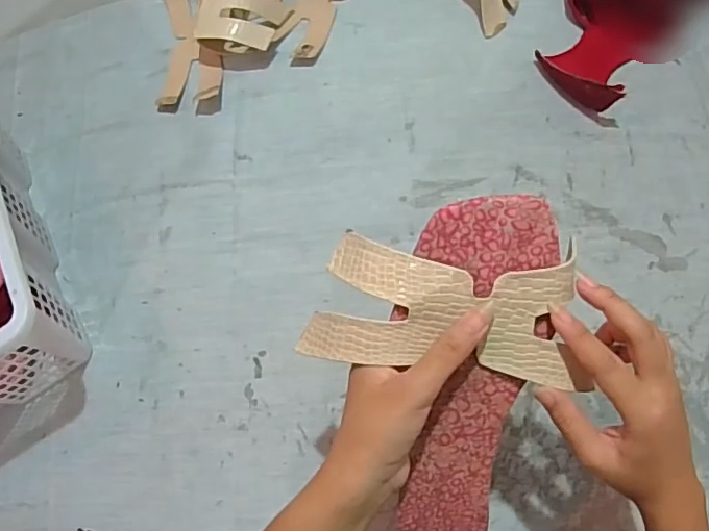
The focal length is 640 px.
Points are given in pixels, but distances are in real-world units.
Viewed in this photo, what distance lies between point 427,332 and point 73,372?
0.406m

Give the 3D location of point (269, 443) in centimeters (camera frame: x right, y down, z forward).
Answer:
(-7.4, 15.3, 53.8)

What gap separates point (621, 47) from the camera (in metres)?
0.630

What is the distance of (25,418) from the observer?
0.564m

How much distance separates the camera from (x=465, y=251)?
317 millimetres

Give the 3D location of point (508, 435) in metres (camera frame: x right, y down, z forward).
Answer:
(0.128, 0.140, 0.510)

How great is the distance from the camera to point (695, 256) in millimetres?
543

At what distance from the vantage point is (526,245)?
315 millimetres

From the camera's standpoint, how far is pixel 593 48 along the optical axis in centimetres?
63.3

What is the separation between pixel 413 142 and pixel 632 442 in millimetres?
385

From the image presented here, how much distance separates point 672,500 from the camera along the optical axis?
0.313m

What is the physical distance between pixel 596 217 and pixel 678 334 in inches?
5.26

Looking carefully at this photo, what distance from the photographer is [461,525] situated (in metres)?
0.377

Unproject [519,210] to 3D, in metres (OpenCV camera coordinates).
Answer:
(0.080, -0.028, 0.308)

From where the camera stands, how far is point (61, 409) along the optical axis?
567 millimetres
